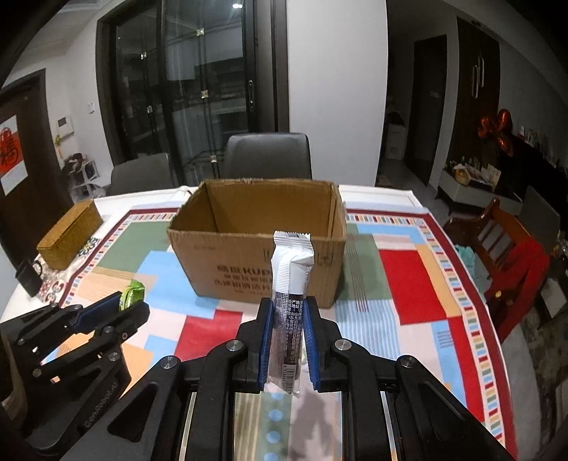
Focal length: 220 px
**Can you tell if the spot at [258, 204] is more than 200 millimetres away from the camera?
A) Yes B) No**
A

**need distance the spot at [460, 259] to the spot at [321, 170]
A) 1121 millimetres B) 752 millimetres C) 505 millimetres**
A

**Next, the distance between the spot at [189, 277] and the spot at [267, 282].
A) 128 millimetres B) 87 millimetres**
A

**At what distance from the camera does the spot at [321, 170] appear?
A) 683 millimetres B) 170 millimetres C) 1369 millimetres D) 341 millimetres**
C

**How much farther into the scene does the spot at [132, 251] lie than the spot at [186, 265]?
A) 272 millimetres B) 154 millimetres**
B

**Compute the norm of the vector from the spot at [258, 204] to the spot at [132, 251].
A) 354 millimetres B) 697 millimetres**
A

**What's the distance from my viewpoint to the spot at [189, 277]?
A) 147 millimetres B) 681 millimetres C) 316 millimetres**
C

